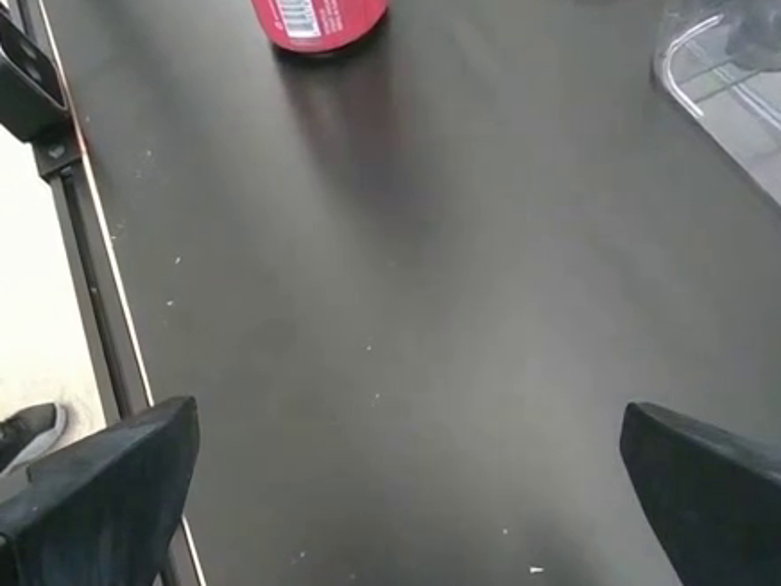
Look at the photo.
the can at <312, 20> left/right of gripper	left
the can at <312, 20> depth from viewpoint (m)	0.265
